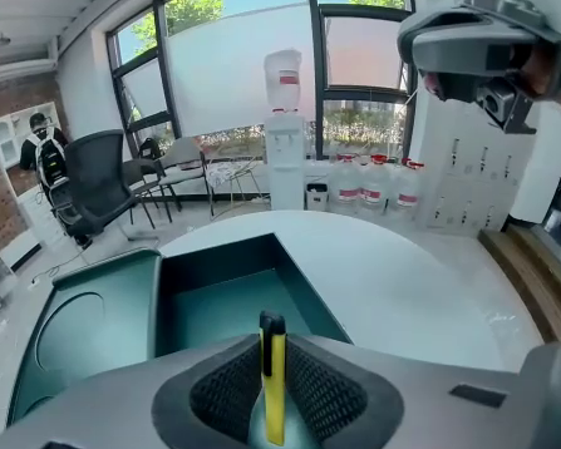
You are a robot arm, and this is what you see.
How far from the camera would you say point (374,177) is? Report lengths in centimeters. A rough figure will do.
I'd estimate 157 cm.
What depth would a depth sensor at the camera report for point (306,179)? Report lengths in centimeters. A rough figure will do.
The camera is 192 cm from point (306,179).
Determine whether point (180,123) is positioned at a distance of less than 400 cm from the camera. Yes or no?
Yes
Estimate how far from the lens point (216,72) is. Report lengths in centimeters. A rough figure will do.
Close to 177 cm.
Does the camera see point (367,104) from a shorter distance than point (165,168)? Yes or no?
Yes
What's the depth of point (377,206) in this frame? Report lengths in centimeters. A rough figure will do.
It's roughly 167 cm from the lens.
